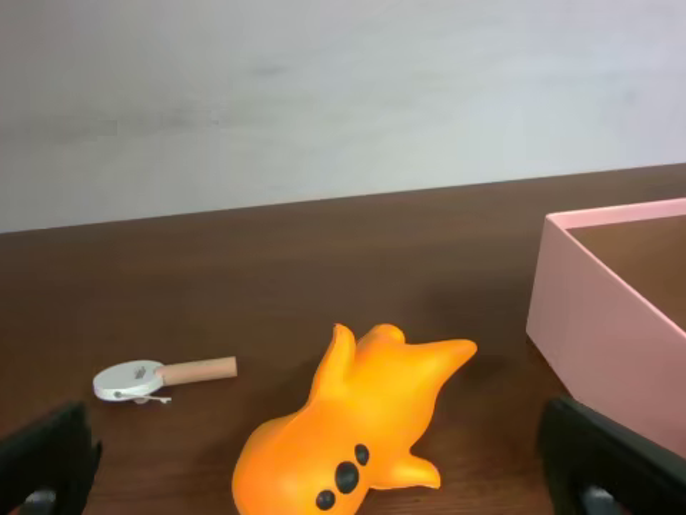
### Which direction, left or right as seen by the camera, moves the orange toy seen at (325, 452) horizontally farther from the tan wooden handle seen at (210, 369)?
right

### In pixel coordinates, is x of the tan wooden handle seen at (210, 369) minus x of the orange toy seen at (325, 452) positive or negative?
negative

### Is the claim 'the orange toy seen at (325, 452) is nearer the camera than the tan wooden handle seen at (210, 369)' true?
yes

